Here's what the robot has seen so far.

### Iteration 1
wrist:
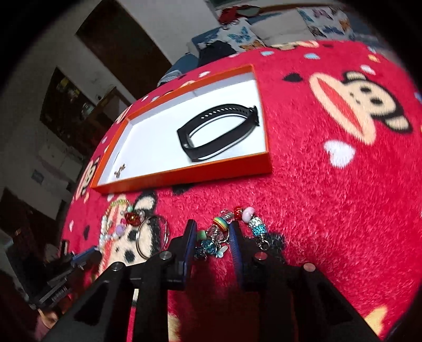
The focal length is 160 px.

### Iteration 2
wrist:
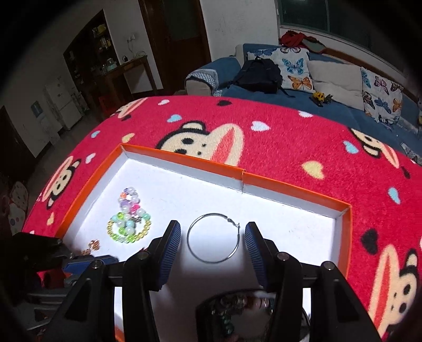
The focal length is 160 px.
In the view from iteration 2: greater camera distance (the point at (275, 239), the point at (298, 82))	The point at (298, 82)
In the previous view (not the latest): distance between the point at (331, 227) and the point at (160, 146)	8.2 inches
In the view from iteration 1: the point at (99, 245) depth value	6.8 inches
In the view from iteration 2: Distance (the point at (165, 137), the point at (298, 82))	47.3 inches
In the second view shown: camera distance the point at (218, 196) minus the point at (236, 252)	1.3 inches
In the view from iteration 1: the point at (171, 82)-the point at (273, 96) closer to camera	The point at (273, 96)
